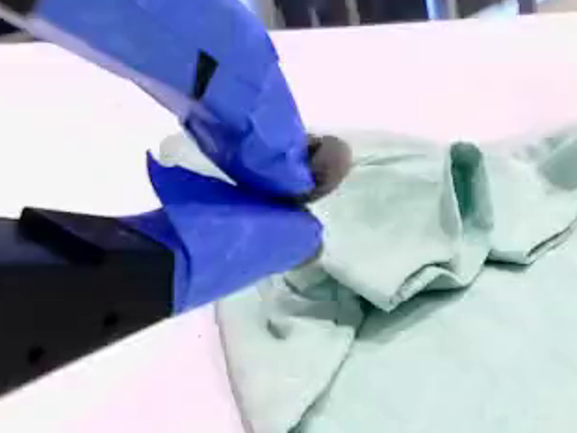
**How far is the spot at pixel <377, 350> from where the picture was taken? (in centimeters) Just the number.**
16.9

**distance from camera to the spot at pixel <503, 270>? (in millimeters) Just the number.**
186

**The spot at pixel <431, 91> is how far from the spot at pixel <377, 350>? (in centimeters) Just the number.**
21.8

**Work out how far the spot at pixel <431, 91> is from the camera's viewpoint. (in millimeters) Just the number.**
360

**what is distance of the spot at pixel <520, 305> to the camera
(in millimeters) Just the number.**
171

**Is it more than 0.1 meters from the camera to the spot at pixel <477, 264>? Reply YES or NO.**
YES

